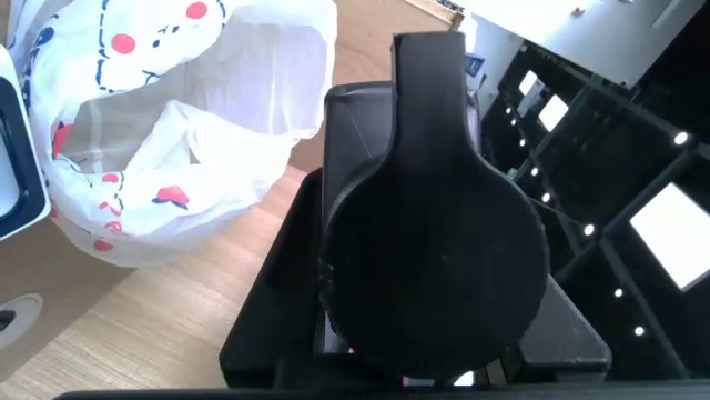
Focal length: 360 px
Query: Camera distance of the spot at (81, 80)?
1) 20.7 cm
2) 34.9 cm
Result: 1
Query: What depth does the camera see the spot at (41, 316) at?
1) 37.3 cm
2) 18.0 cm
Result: 1
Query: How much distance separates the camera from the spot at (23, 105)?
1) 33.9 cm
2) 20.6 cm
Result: 2
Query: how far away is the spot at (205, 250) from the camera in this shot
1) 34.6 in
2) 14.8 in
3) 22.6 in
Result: 3
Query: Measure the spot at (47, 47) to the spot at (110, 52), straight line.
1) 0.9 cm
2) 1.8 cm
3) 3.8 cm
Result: 3
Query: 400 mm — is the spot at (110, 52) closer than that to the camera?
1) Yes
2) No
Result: 1
